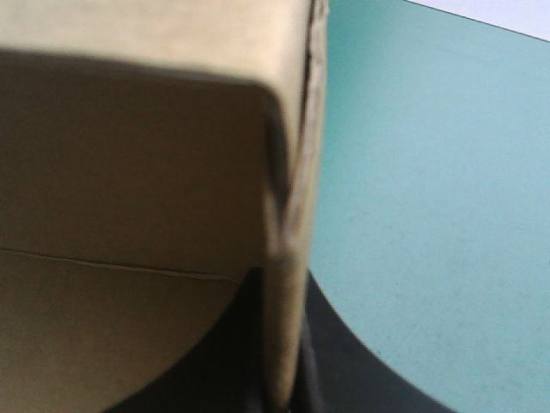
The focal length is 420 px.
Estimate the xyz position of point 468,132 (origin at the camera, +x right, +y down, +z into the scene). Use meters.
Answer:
(0.140, -0.039, 0.307)

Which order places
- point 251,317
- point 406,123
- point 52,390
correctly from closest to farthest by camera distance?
point 251,317
point 52,390
point 406,123

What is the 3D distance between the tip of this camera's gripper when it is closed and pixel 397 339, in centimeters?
12.9

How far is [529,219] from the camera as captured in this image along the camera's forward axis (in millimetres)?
266

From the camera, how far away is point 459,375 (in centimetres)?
21.5

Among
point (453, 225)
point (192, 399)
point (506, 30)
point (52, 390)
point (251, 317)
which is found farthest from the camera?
point (506, 30)

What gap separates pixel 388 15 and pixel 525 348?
292mm

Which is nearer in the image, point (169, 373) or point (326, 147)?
point (169, 373)

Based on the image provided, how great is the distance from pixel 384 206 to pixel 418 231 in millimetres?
26

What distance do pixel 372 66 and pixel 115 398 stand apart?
0.951 ft

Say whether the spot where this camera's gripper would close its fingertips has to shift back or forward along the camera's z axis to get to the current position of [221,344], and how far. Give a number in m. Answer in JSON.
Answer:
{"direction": "back", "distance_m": 0.043}

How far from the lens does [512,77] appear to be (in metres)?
0.34

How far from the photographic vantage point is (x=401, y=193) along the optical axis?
0.909ft

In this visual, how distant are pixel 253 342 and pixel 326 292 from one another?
164 mm

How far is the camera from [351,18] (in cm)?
38.4

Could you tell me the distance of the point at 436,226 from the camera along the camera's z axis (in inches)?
10.36

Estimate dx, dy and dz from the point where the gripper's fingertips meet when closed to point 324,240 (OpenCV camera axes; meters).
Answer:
(0.029, 0.000, 0.134)

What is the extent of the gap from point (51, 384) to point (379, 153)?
0.759ft

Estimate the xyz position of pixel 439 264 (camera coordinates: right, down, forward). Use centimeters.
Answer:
(9.6, 4.5, 24.9)

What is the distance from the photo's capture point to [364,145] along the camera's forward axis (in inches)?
11.79

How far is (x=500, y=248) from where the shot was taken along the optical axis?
25.5 centimetres

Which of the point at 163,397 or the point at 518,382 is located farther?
the point at 518,382

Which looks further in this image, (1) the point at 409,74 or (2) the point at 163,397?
(1) the point at 409,74

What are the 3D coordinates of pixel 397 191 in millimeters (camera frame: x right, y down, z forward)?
(81, 3, 278)

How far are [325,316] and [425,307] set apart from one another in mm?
164

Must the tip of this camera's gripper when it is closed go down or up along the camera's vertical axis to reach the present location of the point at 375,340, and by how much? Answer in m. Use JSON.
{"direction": "down", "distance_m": 0.048}

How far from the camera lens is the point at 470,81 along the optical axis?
1.111ft
